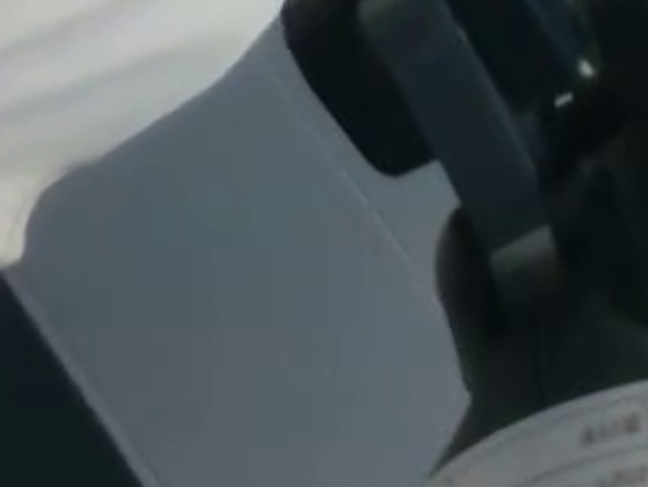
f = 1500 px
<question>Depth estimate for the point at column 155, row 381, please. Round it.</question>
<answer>1.7 m</answer>
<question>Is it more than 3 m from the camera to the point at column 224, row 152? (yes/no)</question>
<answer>no</answer>
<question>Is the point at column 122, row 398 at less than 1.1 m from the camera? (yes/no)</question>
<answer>no</answer>
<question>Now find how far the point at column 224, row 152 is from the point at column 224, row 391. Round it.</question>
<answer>0.3 m</answer>
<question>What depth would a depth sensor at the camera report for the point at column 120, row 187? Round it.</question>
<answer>1.7 m</answer>
